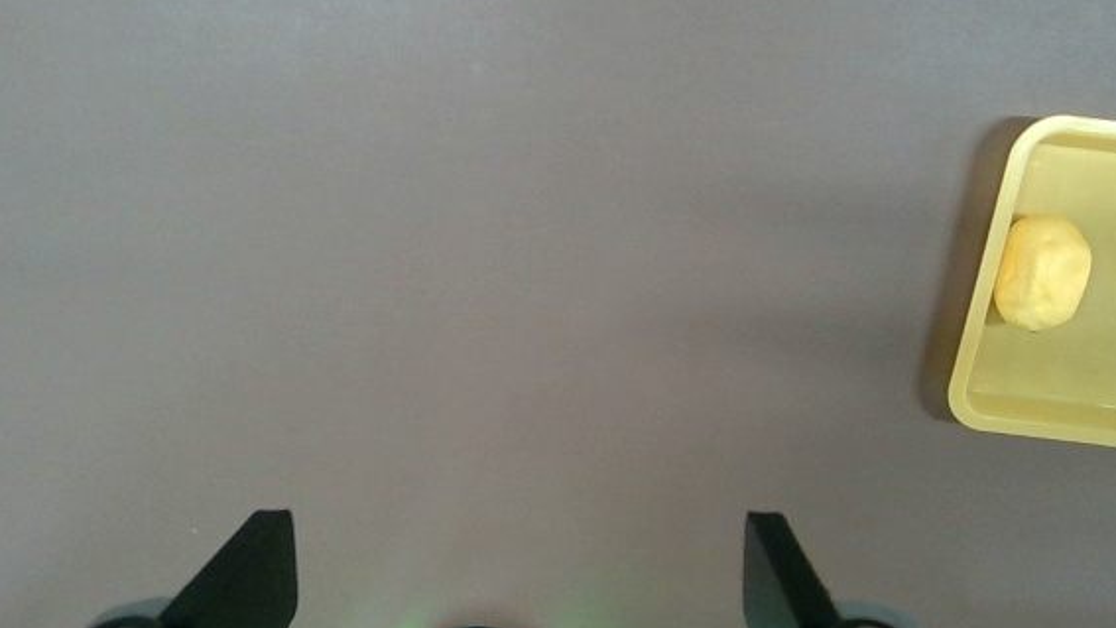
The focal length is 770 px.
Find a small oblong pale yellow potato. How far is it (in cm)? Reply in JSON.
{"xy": [1046, 260], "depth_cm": 58.7}
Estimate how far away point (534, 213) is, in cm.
63.8
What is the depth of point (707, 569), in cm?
70.9
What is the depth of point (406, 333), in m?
0.67
